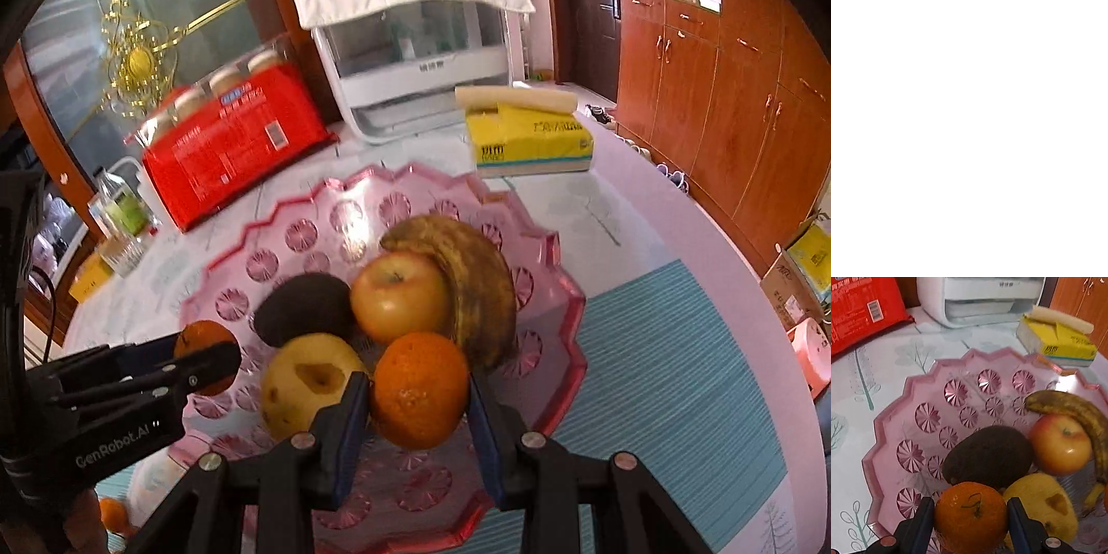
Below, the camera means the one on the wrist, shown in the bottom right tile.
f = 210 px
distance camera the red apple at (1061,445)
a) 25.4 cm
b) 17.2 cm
b) 17.2 cm
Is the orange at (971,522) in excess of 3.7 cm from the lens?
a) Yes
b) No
a) Yes
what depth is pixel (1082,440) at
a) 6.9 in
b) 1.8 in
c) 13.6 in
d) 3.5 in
a) 6.9 in
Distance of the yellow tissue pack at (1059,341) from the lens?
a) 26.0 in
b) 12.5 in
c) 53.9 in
b) 12.5 in
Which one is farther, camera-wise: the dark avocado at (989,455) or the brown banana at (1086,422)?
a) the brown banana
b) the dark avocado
a) the brown banana
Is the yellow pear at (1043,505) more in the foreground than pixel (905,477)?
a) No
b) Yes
b) Yes
